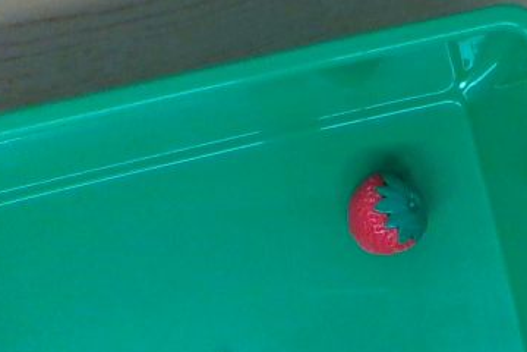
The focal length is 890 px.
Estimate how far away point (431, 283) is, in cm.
52.2
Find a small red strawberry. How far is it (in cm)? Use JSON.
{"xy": [387, 213], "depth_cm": 48.2}
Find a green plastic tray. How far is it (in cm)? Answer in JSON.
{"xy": [136, 260], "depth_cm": 51.6}
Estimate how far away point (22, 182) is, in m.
0.508
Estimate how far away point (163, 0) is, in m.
0.531
